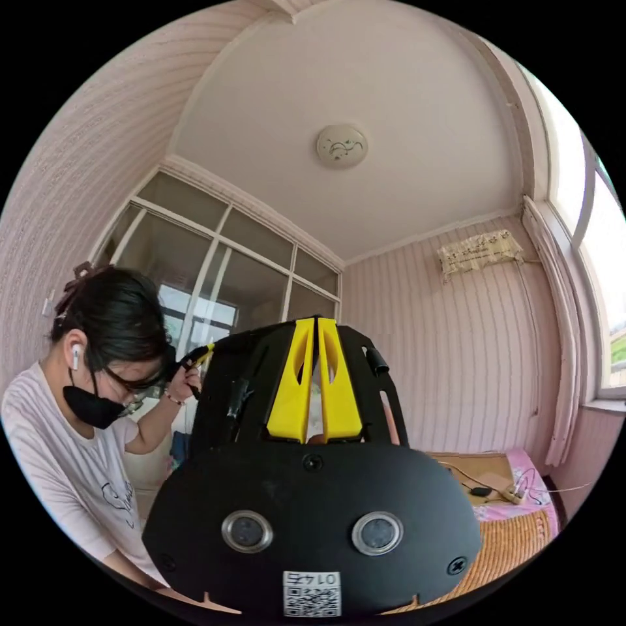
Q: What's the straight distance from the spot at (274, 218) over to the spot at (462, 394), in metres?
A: About 2.871 metres.
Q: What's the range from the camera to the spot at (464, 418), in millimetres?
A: About 1245 millimetres.
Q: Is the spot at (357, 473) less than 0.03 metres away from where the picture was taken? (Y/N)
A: N.
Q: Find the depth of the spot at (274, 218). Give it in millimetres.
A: About 2052 millimetres.
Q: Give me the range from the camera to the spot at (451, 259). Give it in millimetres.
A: About 1590 millimetres.
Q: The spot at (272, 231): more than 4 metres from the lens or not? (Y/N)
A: N.
